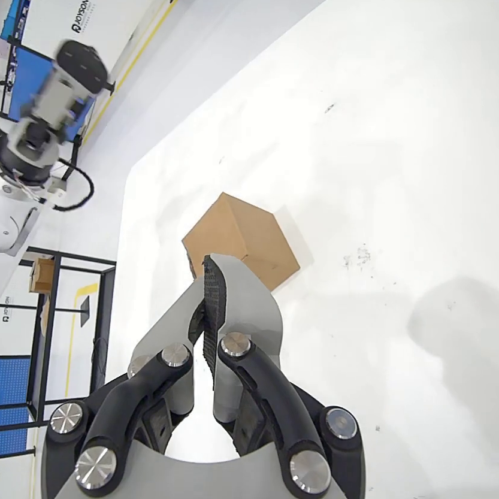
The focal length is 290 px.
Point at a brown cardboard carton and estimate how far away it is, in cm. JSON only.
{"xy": [235, 228], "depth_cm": 27.9}
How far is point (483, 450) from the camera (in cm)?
16.4
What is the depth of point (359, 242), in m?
0.25
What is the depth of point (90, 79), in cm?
32.2
